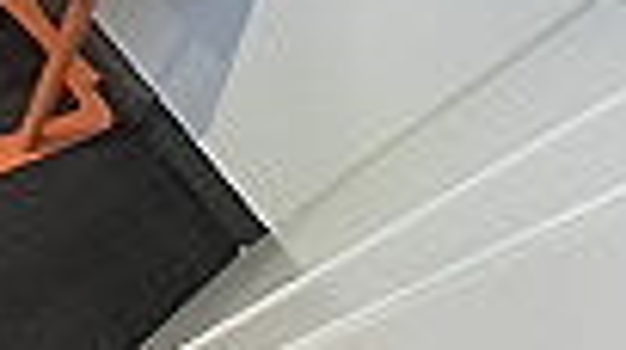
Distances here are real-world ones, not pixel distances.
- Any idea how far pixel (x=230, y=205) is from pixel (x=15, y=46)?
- ~55.7 cm
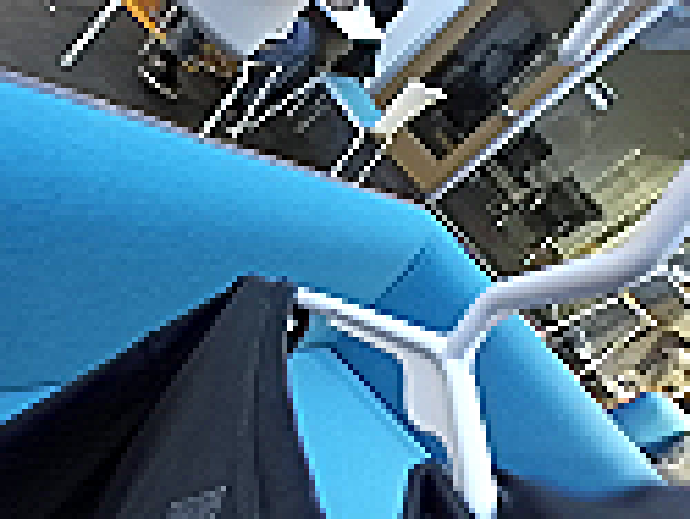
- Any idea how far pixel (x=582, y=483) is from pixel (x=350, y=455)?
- ~51.1 cm
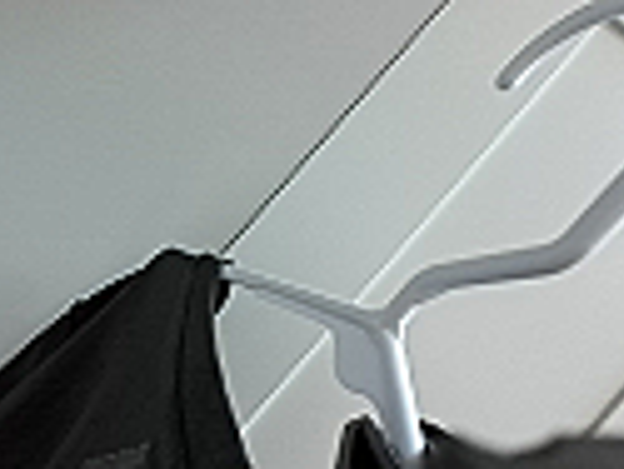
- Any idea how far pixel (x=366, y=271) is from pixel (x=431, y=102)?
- ~14.9 cm
